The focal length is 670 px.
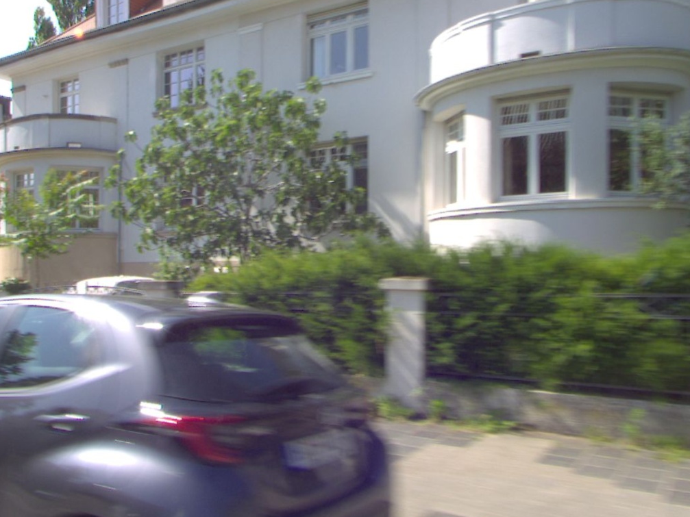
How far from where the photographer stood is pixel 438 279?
715 cm

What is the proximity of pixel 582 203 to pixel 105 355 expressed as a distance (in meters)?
10.1

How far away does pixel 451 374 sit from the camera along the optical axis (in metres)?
7.05

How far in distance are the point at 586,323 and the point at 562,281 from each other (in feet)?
1.59

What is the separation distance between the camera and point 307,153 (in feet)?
47.7

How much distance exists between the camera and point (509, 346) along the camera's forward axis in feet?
22.3

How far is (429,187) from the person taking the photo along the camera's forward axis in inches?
571

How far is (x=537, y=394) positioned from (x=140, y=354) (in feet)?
15.4

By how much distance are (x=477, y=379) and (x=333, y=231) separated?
8563mm

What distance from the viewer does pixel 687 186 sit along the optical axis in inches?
392

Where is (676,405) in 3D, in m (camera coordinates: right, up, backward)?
(2.80, -1.20, -6.00)

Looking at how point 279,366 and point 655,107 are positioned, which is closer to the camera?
point 279,366

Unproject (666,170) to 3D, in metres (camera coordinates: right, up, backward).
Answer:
(5.42, 1.42, -12.07)

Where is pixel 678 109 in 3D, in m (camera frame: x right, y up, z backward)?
(5.58, 2.41, -12.05)

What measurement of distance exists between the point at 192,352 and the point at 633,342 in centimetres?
472

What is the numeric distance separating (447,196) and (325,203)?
117 inches

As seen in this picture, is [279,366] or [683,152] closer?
[279,366]

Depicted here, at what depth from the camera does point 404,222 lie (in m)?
14.8

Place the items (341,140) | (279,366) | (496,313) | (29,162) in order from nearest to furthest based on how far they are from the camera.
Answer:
(279,366) < (496,313) < (341,140) < (29,162)

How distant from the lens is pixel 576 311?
6.34 meters

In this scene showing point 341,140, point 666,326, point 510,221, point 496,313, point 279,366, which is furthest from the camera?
point 341,140

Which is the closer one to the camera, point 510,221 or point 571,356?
point 571,356

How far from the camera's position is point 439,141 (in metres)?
14.0
